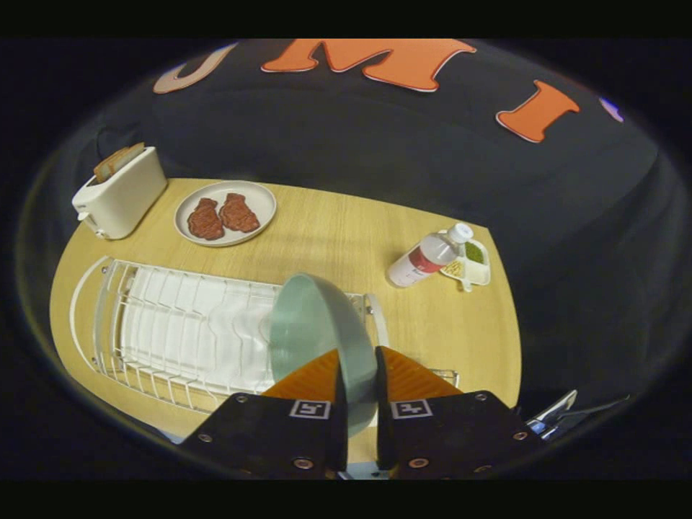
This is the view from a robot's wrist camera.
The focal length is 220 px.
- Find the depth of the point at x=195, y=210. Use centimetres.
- Depth: 32.1cm.
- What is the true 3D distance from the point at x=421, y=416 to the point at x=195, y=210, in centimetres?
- Straight line: 42.5cm.
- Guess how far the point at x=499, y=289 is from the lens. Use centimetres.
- Roughly 42.5cm.
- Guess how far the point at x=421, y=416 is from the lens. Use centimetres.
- That's 6.0cm.
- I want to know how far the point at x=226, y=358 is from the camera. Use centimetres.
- Depth: 24.1cm.
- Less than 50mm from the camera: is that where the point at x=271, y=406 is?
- No.
